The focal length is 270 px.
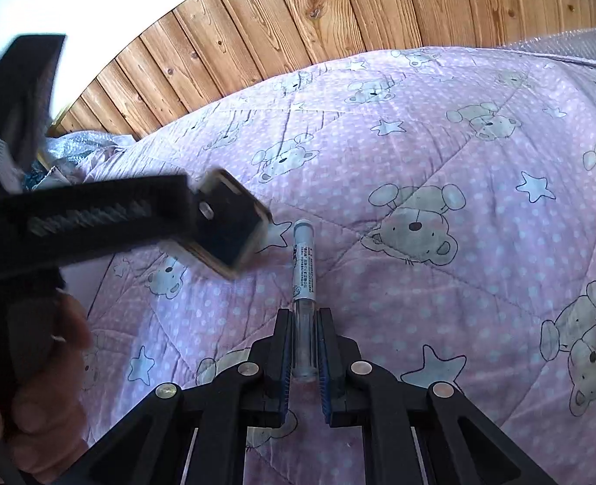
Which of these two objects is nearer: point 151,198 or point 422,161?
point 151,198

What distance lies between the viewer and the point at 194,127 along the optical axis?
0.384 metres

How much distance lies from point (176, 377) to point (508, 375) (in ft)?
0.561

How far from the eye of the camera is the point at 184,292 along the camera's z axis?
171 millimetres

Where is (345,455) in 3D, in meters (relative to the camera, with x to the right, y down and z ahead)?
(0.019, 0.086, 0.082)

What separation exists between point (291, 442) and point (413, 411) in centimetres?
6.2

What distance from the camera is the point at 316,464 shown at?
3.28 inches

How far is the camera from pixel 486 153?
5.67 inches

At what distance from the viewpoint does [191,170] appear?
28.2cm

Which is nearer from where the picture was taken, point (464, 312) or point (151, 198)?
point (151, 198)

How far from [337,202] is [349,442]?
133 mm

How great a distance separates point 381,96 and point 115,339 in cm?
32.9

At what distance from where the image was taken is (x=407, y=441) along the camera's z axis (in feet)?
0.146

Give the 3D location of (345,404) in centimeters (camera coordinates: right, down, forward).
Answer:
(1.4, 4.6, 6.6)

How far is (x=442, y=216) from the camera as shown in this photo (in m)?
0.131

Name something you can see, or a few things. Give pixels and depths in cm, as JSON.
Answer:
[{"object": "pen", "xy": [304, 277], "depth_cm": 12.8}]

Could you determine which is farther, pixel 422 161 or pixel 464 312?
pixel 422 161

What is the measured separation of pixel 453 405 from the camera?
2.13 inches
